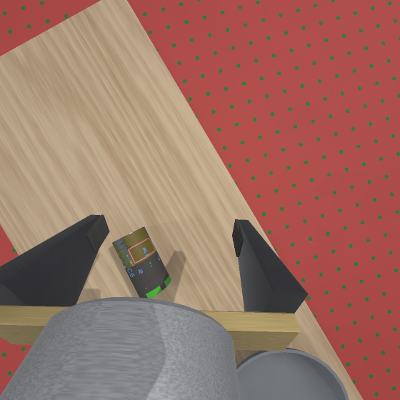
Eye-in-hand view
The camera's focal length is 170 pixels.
In camera coordinates, the battery at pixel (142,263) has a depth of 16 centimetres.
From the lens, the spot at (370,7) is about 20 centimetres away.
The depth at the spot at (220,175) is 19 centimetres.
